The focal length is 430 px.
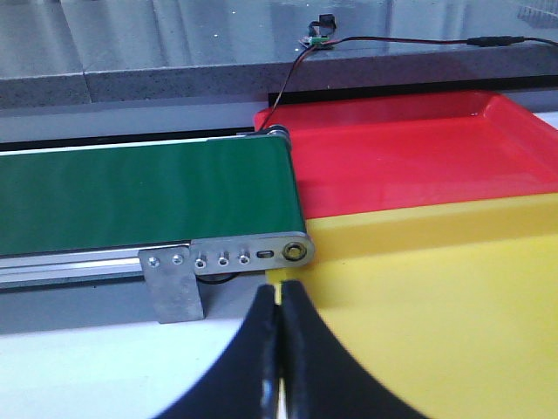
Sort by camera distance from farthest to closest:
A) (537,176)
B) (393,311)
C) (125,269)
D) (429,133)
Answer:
(429,133)
(537,176)
(393,311)
(125,269)

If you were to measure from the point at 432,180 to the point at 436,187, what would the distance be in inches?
0.57

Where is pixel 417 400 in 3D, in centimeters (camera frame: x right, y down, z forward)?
(8.2, 11.7, 25.4)

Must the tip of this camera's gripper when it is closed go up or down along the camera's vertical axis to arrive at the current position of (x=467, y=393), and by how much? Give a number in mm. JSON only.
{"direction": "down", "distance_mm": 82}

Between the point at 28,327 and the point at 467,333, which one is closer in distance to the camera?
the point at 467,333

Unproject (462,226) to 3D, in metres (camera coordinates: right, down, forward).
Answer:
(0.155, 0.022, 0.359)

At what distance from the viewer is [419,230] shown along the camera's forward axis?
14.06 inches

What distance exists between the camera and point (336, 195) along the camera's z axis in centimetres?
44.3

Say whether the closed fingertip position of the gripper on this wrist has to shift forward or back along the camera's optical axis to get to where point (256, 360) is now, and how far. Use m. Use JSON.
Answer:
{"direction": "back", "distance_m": 0.040}

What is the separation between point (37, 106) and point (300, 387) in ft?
1.890

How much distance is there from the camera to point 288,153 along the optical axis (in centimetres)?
38.4

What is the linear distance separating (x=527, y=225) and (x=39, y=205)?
1.286 ft

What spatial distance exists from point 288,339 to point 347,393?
0.023 meters

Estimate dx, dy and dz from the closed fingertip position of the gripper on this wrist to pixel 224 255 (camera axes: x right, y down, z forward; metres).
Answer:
(-0.037, 0.005, 0.167)

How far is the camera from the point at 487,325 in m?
0.296

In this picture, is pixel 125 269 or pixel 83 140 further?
pixel 83 140

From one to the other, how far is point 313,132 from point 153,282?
1.121 ft

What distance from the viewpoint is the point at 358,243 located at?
14.01 inches

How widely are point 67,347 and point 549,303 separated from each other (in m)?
0.341

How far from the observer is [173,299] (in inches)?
11.91

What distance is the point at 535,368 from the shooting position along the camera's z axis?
26.6 cm

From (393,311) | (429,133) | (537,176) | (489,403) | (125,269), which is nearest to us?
(489,403)

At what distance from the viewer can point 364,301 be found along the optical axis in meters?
0.318

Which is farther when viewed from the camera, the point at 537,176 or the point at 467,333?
the point at 537,176

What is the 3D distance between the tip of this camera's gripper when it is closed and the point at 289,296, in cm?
1.6

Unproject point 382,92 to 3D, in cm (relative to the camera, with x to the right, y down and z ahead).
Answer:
(14.2, -14.3, 57.6)

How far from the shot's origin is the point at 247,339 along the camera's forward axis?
84 mm
